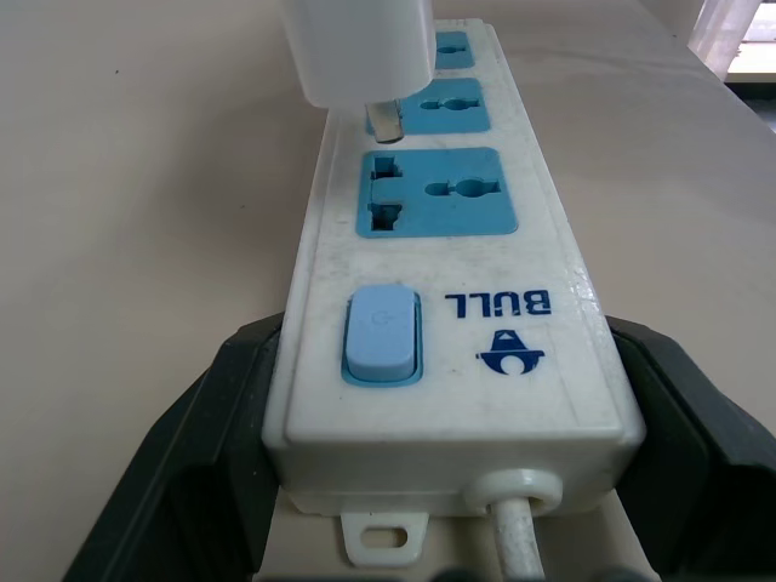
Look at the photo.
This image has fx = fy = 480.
Query: What would you say the width of the blue switch at x=382, y=332 is?
Result: Around 12 mm across.
